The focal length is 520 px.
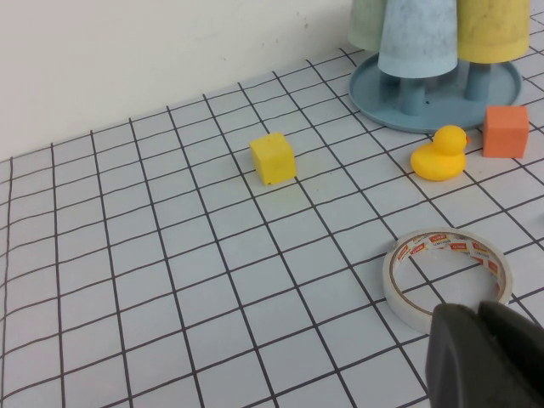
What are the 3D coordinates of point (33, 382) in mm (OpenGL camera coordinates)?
(-181, -131, -392)

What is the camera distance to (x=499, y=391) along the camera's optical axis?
8.0 cm

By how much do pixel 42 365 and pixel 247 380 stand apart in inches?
6.40

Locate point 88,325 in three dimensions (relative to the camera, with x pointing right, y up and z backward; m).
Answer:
(-0.151, -0.095, -0.422)

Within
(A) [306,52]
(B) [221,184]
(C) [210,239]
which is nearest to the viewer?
(C) [210,239]

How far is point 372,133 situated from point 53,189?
13.74 inches

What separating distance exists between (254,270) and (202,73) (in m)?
0.31

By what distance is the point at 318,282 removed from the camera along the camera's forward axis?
0.42m

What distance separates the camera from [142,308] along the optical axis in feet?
1.40

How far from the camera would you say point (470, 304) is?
385 mm

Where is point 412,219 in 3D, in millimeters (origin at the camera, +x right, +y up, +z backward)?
(121, -10, -454)

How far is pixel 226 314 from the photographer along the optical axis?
0.41m

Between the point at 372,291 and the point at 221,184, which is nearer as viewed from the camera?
the point at 372,291

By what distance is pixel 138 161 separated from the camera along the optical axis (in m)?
0.58

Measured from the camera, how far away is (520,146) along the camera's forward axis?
481 mm

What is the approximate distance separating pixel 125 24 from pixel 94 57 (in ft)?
0.17

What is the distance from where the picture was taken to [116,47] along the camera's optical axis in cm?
58.7

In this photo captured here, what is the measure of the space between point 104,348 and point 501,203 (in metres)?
0.35

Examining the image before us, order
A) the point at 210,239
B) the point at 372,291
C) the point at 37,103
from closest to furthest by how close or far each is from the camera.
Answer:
the point at 372,291, the point at 210,239, the point at 37,103

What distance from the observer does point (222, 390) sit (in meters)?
0.36

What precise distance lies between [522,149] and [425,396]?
0.26 meters

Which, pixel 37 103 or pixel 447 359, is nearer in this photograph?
pixel 447 359
